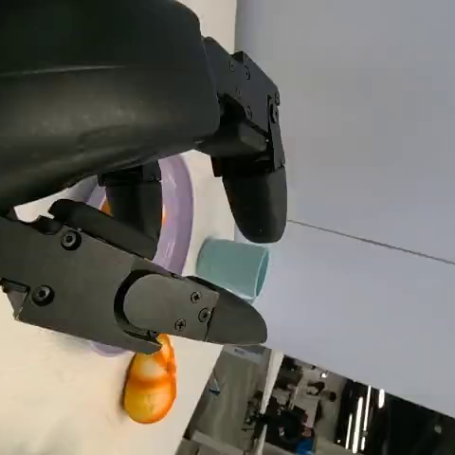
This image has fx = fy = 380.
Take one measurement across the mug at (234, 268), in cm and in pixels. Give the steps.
Actual size: about 11.6 cm
Endpoints: (197, 259), (265, 276)
Apparent size = sqrt((265 - 197)^2 + (276 - 259)^2) = 70 px
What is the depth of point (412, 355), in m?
0.71
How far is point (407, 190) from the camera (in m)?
0.54
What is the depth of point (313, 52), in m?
0.50
